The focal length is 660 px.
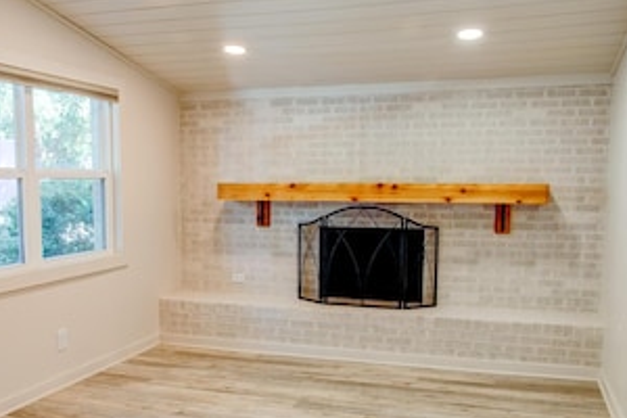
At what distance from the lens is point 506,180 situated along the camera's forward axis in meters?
5.07

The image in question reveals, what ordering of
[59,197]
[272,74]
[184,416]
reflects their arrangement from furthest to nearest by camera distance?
[272,74] → [59,197] → [184,416]

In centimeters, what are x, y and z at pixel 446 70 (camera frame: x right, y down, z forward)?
(92, -96, 485)

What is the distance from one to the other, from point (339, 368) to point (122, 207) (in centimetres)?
196

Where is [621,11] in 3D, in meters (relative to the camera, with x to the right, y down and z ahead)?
(1.63, -1.03, 3.74)

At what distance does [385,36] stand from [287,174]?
1.65 m

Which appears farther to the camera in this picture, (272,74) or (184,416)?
(272,74)

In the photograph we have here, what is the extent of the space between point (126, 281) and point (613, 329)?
10.8 ft

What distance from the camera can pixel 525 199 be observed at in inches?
190

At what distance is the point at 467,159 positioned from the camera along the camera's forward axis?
5.15 meters

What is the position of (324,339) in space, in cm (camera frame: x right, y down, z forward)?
(8, 101, 499)

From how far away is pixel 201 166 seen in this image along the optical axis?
5659 millimetres

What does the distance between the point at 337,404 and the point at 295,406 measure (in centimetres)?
26

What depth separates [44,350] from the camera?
3.92 metres

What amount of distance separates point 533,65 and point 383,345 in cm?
222

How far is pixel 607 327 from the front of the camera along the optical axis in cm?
427

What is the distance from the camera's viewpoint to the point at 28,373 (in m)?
3.77

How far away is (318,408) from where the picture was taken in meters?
3.79

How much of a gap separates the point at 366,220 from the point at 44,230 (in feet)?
8.17

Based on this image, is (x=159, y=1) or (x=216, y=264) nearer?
(x=159, y=1)

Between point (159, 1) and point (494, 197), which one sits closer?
point (159, 1)

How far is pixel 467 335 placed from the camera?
473 centimetres

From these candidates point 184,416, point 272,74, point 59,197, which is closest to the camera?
point 184,416
